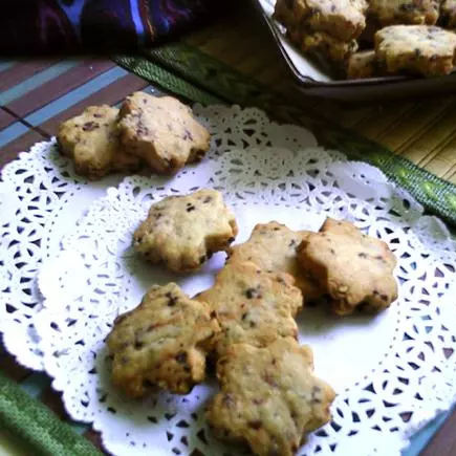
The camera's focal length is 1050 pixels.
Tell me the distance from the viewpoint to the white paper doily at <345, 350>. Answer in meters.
0.466m.

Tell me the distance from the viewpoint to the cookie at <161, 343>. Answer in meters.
0.439m.

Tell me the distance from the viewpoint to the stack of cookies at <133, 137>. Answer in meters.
0.515m.

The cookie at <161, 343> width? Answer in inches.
1.9in.

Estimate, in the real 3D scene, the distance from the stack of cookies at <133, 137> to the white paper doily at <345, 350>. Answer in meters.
0.150m.

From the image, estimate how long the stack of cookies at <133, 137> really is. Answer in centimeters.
7.5cm.

